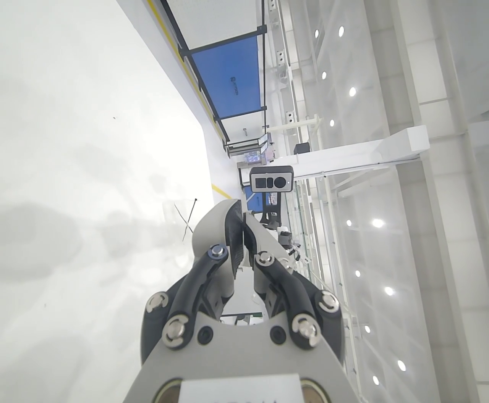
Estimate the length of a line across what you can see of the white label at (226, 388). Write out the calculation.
Real size ≈ 3.8 cm
Edge pixels: (180, 388), (300, 388)
Size in pixels = 300 − 180 = 120 px
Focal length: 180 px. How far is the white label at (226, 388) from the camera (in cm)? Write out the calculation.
Distance from the camera = focal length × real size ÷ size in pixels = 180 × 3.8 ÷ 120 = 5.7 cm
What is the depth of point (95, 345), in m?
0.181
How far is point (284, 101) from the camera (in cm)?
415.8
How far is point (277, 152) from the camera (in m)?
4.616
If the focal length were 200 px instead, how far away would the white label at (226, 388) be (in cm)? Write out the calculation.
Distance from the camera = focal length × real size ÷ size in pixels = 200 × 3.8 ÷ 120 = 6.3 cm
